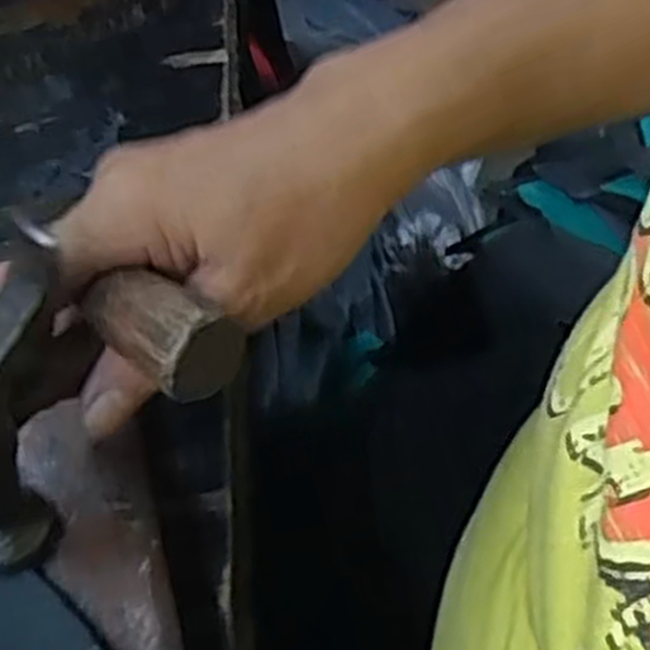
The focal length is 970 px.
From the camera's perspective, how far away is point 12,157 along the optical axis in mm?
420

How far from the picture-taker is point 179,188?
26.8 cm

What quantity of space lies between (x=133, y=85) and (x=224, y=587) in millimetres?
240

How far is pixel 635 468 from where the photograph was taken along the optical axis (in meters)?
0.249

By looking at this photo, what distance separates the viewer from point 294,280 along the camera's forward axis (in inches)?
11.08

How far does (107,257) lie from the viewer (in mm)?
266

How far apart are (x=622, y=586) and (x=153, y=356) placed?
0.128 meters

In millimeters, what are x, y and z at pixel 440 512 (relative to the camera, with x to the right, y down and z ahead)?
(53, 87, 478)

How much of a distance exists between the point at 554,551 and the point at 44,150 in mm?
273

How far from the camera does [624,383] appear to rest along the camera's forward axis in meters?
0.250

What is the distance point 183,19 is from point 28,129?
9.7 centimetres

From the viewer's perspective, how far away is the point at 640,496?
24.8cm

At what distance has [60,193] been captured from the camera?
0.410 m

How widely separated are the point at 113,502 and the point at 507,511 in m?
0.140

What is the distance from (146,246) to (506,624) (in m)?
0.174

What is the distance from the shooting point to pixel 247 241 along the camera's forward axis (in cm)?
26.7

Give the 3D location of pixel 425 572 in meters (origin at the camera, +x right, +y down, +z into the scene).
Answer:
(0.046, 0.114, 0.476)

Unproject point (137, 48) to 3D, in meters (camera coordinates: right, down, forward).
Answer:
(-0.091, -0.134, 0.455)
